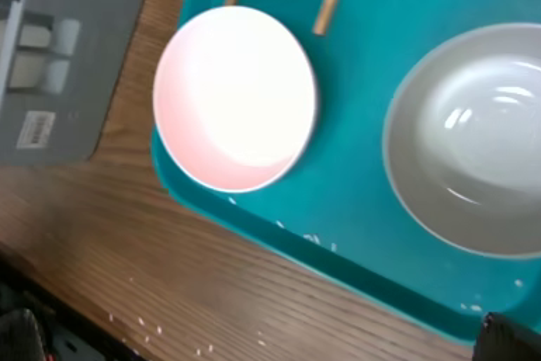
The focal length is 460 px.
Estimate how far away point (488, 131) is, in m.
0.271
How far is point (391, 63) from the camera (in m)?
0.294
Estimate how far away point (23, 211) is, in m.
0.482
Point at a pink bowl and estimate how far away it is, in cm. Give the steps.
Position in the image: (235, 96)
Endpoints: (235, 7), (235, 191)
Size in the image = 191 - 7 = 184 px
Real size ≈ 11.9 cm
Depth = focal length · real size / size in the image = 460 · 11.9 / 184 = 29.8 cm
